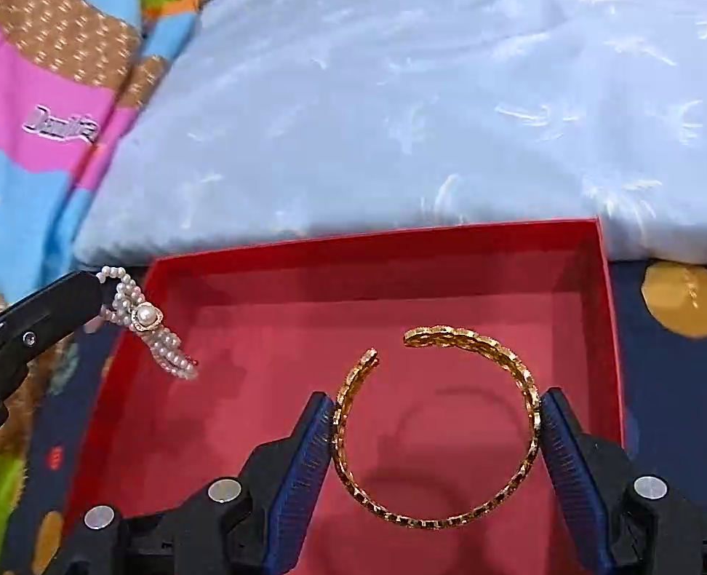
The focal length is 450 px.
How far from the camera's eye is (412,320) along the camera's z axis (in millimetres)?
218

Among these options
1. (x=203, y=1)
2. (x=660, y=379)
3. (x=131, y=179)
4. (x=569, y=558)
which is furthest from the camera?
(x=203, y=1)

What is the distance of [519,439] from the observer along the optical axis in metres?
0.168

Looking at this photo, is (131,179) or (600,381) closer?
(600,381)

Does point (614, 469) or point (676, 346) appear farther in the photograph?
point (676, 346)

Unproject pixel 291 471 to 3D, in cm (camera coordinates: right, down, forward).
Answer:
(-1.3, 3.6, 8.4)

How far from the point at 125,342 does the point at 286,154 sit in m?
0.154

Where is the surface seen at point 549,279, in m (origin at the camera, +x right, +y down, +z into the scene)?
(0.086, -0.004, 0.187)

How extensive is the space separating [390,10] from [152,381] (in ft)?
1.248

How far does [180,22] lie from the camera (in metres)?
0.560

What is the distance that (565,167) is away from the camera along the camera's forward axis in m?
0.195

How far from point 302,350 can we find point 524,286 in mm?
117

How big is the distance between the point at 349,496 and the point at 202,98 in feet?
1.222

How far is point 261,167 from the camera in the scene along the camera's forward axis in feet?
0.948

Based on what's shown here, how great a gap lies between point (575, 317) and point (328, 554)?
152mm

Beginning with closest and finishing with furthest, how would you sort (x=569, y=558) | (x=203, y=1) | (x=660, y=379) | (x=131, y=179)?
(x=569, y=558), (x=660, y=379), (x=131, y=179), (x=203, y=1)

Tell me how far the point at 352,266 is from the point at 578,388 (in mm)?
117

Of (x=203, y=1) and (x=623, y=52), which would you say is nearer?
(x=623, y=52)

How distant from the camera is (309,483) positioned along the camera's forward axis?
0.091m

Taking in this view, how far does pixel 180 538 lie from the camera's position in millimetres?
62

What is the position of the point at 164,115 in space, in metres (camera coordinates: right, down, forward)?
(-0.200, -0.172, 0.410)

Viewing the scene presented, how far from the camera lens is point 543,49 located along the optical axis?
260 mm

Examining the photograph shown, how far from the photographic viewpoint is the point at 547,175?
0.196 metres
